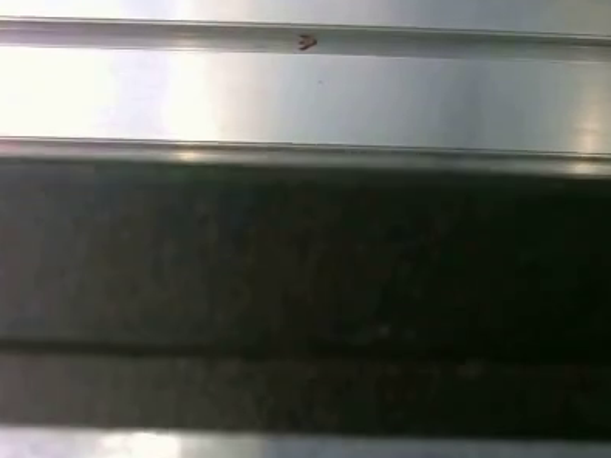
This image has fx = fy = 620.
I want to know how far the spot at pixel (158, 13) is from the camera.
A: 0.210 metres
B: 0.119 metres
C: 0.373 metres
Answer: A
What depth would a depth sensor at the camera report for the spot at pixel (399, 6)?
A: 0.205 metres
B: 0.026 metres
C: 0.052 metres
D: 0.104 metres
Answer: A
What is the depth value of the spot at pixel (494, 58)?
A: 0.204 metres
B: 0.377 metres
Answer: A
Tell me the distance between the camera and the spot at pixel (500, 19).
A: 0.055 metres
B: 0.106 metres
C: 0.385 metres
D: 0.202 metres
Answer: D
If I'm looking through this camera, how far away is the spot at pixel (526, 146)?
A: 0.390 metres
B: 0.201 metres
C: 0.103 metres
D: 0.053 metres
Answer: B
